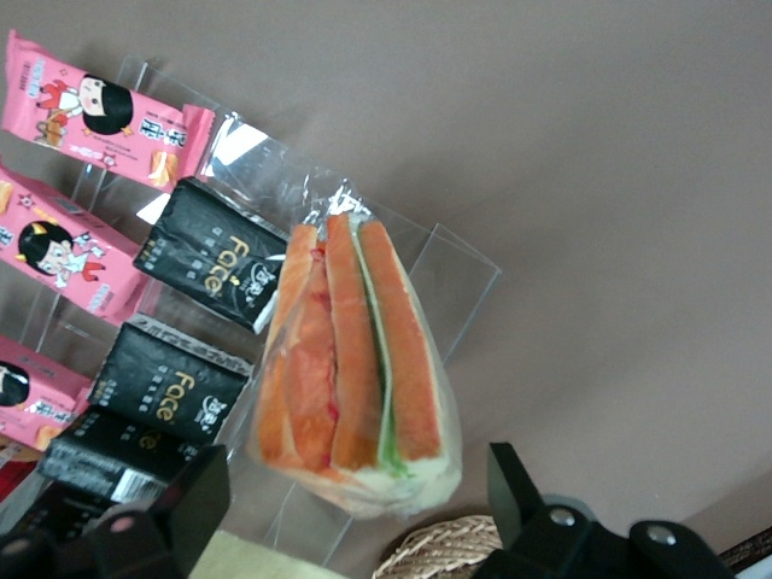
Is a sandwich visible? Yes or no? Yes
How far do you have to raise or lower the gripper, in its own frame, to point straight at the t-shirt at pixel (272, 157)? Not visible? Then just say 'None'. None
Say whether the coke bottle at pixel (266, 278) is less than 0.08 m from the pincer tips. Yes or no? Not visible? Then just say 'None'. None
